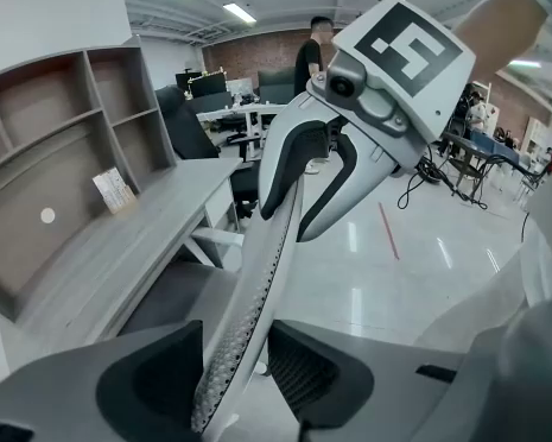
1. Which one is closer to the lens, the spot at (235,218) or the spot at (337,233), in this image?
the spot at (235,218)
2. Where along the depth axis is the spot at (386,251), counting from the camera, in feet?
about 4.2 feet
3. Which is further into the scene, the spot at (322,302) or the spot at (278,83)?
the spot at (278,83)
